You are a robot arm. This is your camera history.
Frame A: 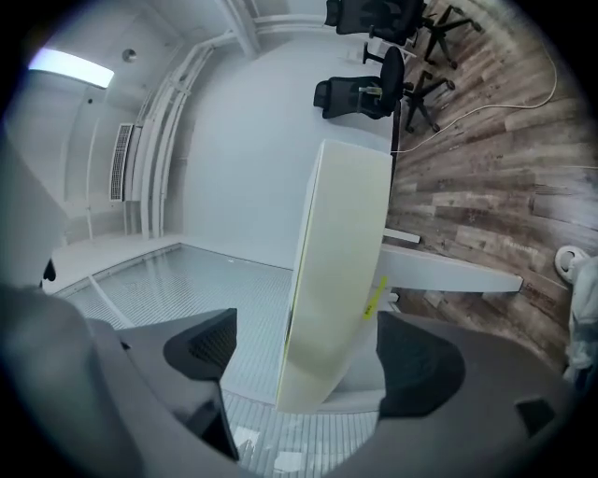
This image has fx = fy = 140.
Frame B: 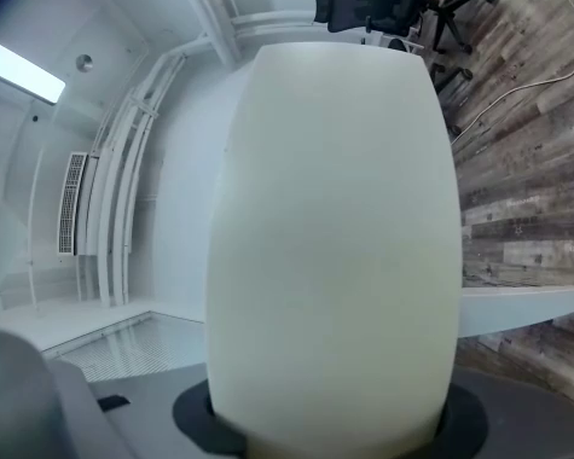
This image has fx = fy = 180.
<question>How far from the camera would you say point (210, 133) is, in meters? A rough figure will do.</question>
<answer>1.8 metres, roughly.</answer>
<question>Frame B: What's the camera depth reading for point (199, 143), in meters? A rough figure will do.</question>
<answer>It's roughly 1.9 metres from the lens.</answer>
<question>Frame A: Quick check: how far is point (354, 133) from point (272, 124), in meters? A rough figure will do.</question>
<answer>0.9 metres</answer>
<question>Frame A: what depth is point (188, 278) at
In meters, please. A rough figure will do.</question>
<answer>Point (188, 278) sits about 0.9 metres away.</answer>
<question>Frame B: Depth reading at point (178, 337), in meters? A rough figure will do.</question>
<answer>1.1 metres from the camera.</answer>
